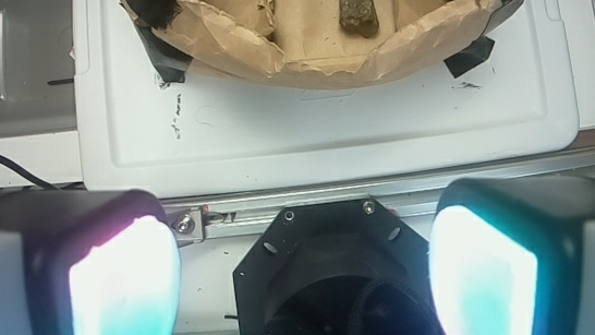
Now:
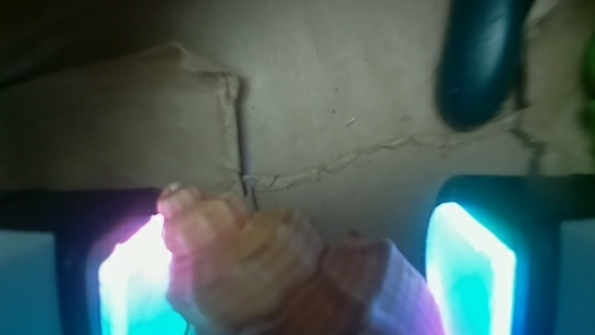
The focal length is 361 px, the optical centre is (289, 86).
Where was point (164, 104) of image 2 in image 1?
out of view
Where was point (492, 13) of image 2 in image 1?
out of view
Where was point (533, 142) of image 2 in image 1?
out of view
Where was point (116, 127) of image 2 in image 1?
out of view
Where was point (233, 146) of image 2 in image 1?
out of view
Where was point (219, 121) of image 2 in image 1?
out of view
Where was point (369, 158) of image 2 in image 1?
out of view
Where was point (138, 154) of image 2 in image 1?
out of view
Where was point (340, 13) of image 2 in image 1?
out of view
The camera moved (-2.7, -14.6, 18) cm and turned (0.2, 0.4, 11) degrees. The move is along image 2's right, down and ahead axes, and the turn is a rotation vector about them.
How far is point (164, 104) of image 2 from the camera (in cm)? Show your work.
Match in image 1: out of view, so can't triangulate
Estimated depth ≈ 13.3 cm
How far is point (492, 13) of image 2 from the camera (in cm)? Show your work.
Match in image 1: out of view, so can't triangulate
Estimated depth ≈ 11.9 cm
